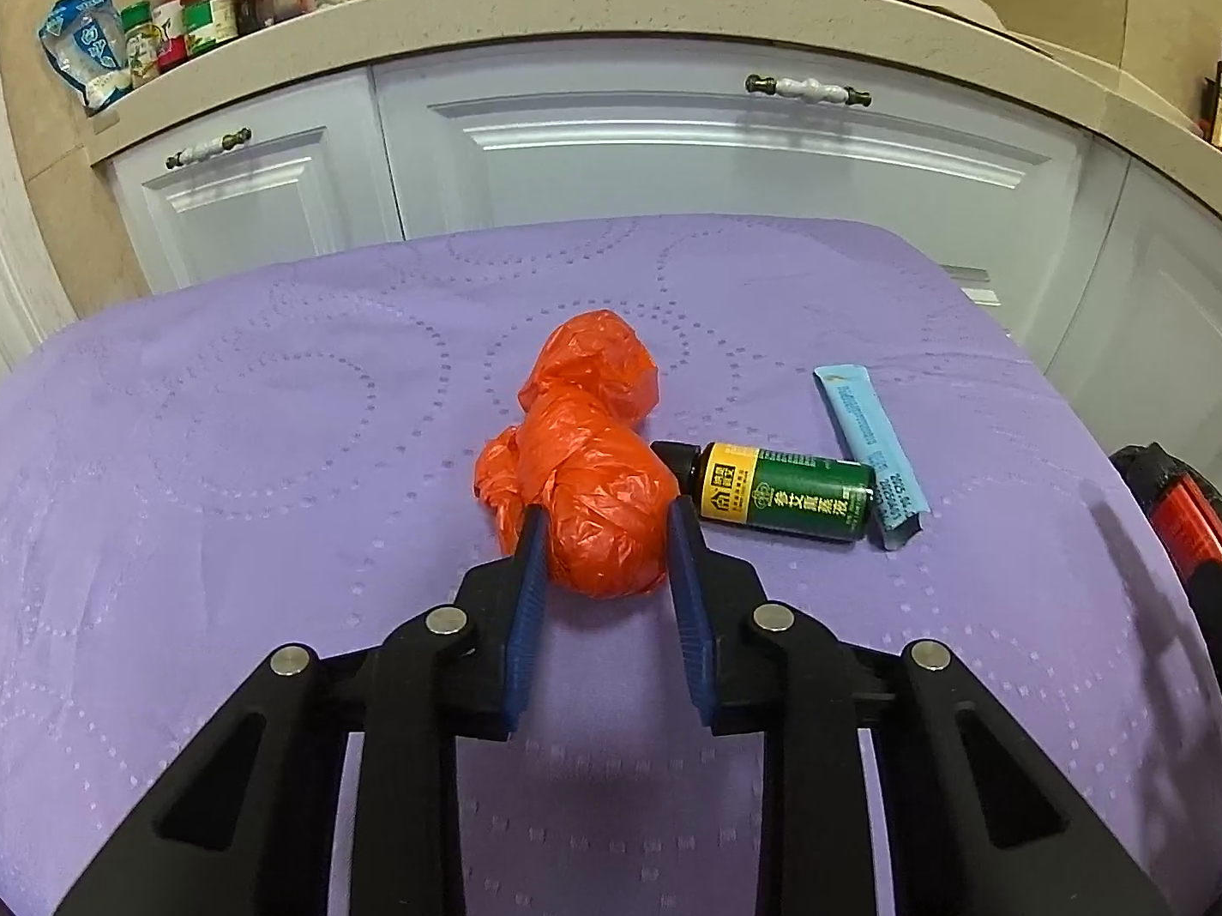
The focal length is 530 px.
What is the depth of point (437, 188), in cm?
46.2
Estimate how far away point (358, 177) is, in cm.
43.5
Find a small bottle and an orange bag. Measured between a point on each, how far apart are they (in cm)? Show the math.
Small bottle: pixel (807, 496), depth ≈ 13.7 cm
Orange bag: pixel (579, 457), depth ≈ 12.3 cm
Gap across the image ≈ 6.4 cm
Depth gap = 13.7 − 12.3 = 1.4 cm
Total distance = √(gap across the image² + depth gap²) = √(6.4² + 1.4²) = 6.6 cm
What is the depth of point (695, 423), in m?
0.187
